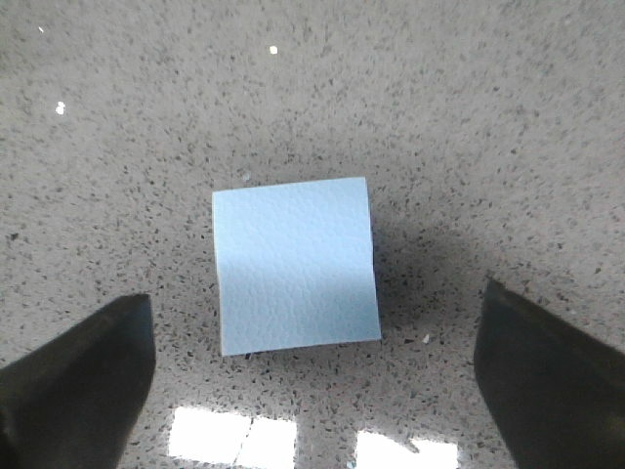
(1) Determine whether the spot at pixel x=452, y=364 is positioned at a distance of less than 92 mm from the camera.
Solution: no
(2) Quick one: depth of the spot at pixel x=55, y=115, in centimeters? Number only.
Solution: 25.8
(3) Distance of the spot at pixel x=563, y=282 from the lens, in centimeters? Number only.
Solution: 23.2
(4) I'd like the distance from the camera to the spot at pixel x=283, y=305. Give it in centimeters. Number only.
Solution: 17.2
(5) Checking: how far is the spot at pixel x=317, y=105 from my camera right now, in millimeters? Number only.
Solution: 256
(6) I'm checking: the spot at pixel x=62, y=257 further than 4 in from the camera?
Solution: yes
